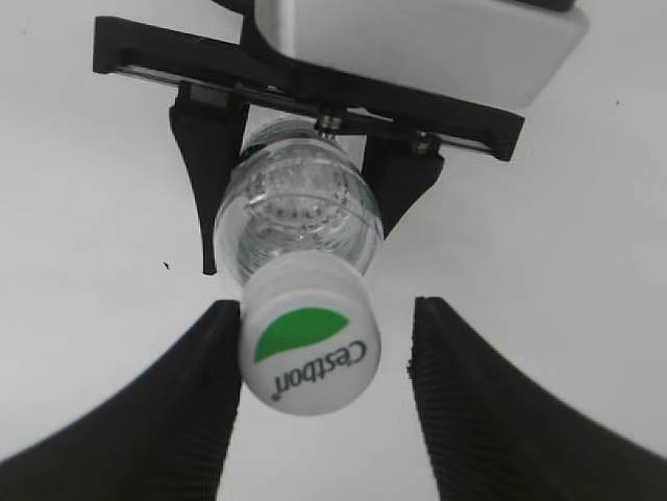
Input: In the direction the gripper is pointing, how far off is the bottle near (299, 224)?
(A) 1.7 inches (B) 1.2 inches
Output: A
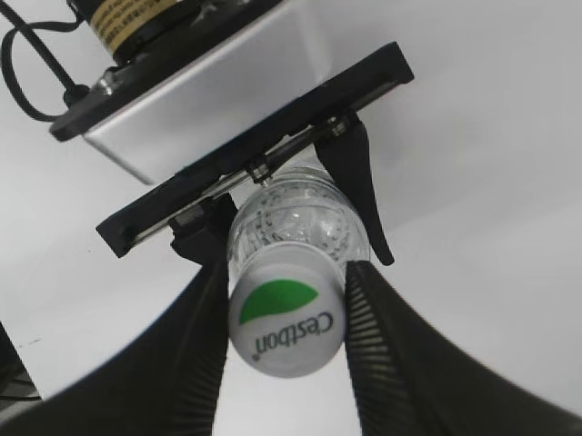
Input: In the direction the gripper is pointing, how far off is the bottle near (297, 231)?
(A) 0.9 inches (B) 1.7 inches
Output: B
